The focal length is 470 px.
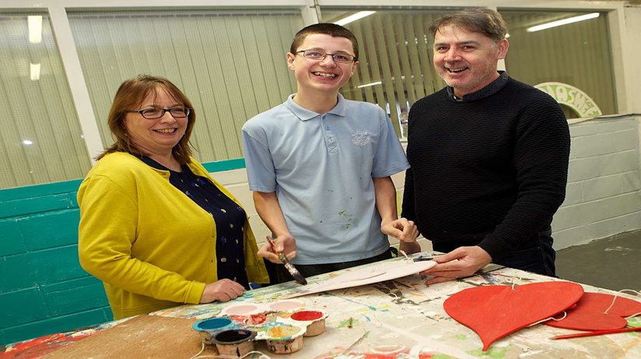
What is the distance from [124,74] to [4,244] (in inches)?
43.2

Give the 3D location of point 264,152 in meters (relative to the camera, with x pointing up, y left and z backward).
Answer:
(0.09, 0.19, -1.62)

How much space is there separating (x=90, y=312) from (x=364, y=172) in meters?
1.79

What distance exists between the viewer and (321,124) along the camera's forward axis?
1.64 metres

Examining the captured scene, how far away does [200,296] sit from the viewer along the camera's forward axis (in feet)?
4.30

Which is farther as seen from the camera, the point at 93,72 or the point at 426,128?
the point at 93,72

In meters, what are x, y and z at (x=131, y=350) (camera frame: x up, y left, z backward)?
(-0.36, 0.40, -1.01)

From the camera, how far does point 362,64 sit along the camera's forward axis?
136 inches

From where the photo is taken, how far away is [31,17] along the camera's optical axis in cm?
253

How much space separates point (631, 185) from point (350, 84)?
3089 millimetres

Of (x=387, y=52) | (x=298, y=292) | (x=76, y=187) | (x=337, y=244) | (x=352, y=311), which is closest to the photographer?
(x=352, y=311)

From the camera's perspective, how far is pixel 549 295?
99 cm

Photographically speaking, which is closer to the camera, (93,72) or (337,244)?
(337,244)

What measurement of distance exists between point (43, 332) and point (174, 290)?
1.59 metres

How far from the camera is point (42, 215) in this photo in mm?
2441

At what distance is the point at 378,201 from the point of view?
5.59 ft

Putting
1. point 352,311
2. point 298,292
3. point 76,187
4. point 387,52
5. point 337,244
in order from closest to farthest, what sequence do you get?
point 352,311
point 298,292
point 337,244
point 76,187
point 387,52

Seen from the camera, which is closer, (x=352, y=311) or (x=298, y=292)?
(x=352, y=311)

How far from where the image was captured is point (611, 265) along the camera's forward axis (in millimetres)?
3592

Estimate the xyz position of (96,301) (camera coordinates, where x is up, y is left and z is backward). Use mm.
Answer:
(-654, 1198, -2543)

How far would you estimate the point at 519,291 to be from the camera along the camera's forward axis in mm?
1049

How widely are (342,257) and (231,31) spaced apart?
6.44ft

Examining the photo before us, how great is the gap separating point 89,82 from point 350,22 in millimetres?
1808
